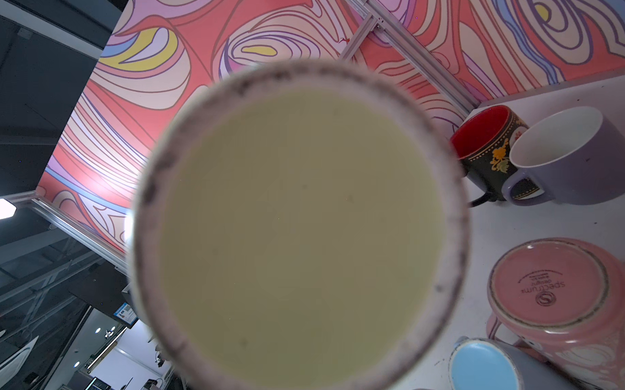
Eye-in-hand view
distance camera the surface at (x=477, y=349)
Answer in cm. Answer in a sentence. It's about 21.2 cm away.
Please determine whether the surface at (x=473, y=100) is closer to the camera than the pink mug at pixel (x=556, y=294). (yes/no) no
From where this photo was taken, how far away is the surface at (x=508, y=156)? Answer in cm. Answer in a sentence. The camera is 36.3 cm from the surface at (x=508, y=156).
